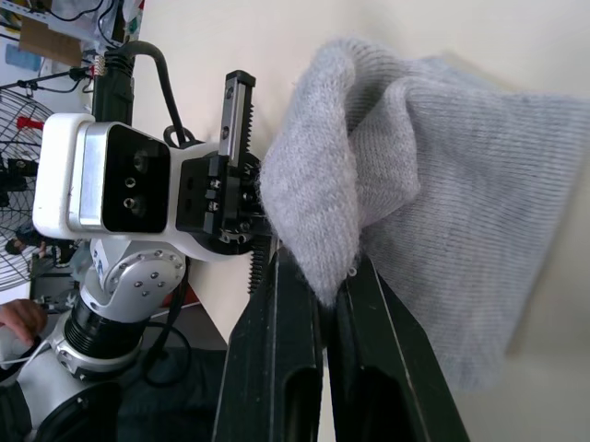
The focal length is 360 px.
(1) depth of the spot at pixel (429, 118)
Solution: 9.0 centimeters
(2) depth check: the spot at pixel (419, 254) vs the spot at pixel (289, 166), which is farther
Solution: the spot at pixel (419, 254)
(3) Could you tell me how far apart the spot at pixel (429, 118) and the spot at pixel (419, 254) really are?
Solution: 3.6 centimeters
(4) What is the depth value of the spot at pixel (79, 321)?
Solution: 27.1 centimeters
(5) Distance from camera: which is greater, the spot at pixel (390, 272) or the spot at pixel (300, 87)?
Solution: the spot at pixel (390, 272)
